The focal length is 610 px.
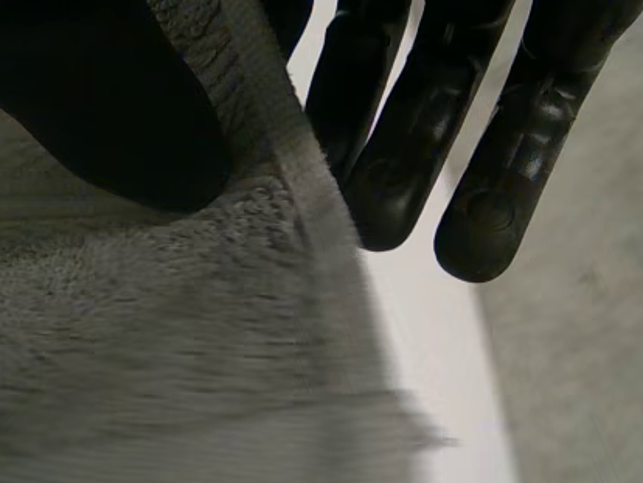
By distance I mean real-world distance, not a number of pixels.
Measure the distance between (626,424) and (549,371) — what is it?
0.260 ft

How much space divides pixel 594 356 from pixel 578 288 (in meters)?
0.065

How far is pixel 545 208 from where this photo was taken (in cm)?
57.8

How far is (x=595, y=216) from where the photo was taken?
558 millimetres

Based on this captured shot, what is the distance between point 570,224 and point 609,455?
22.0 cm

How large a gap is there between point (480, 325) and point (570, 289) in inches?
3.58

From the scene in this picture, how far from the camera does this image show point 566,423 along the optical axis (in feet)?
1.941

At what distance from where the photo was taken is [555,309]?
584 mm

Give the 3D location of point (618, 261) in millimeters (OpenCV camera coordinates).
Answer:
(263, 18, 554)

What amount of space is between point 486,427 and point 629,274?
0.627ft

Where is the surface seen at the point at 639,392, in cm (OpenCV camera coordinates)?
(28.5, 13.6, 55.7)

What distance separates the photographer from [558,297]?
1.909 ft

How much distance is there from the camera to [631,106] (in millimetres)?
535

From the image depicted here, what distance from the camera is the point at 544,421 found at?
1.973ft

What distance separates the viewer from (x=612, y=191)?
0.549 m

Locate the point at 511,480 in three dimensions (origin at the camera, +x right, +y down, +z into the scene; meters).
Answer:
(0.191, 0.241, 0.616)

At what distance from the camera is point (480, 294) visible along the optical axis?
617mm

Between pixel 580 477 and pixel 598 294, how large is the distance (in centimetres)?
18.1
